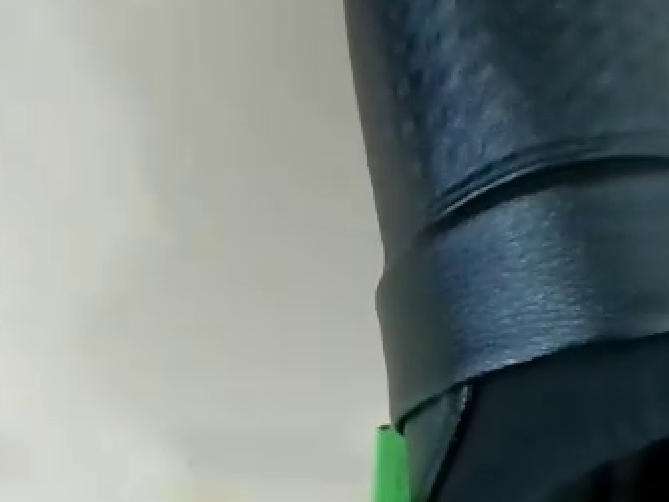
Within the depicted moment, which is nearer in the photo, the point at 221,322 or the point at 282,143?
the point at 282,143

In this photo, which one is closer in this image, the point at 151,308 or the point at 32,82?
the point at 32,82

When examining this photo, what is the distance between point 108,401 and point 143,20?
158 millimetres

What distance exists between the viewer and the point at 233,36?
205 millimetres

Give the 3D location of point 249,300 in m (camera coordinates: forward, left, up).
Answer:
(0.256, 0.031, -0.017)

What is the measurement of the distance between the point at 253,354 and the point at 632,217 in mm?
200

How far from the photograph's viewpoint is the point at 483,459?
92 mm

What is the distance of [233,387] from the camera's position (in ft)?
0.916

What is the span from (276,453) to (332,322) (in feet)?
0.249

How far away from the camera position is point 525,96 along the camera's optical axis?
0.097 m

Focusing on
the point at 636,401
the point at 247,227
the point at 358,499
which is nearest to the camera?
the point at 636,401

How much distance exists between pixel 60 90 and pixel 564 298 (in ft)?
0.594

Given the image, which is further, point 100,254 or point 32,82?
point 100,254

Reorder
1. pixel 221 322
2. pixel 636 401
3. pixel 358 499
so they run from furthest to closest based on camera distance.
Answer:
pixel 358 499
pixel 221 322
pixel 636 401

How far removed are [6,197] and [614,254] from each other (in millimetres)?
211

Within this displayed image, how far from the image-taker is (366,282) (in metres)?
0.251

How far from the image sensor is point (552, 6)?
0.315ft

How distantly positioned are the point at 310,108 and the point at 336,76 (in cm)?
1.3

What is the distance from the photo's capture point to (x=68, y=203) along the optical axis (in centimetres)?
23.6

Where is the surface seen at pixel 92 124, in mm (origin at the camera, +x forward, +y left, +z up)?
(220, 78, 41)

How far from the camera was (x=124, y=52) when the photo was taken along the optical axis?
208mm

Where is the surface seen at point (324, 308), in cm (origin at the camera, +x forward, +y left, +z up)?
(25.8, 0.4, -2.1)

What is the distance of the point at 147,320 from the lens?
0.262 metres
